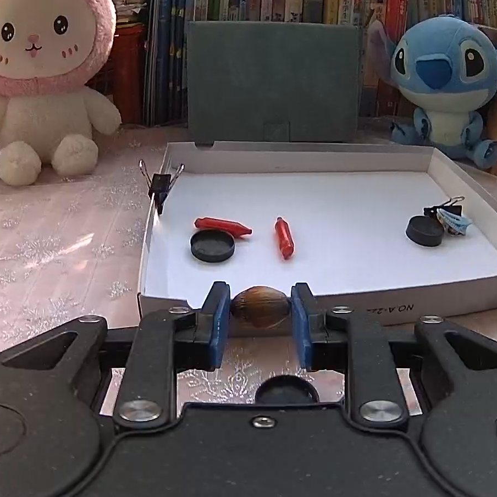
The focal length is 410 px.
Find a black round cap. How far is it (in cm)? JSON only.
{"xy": [211, 246], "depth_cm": 30.4}
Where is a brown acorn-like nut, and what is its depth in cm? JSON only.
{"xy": [260, 306], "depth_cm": 15.2}
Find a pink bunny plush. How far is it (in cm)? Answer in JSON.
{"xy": [40, 28], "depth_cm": 33.0}
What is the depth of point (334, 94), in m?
0.502
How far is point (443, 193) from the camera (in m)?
0.414
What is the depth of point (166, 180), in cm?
33.3
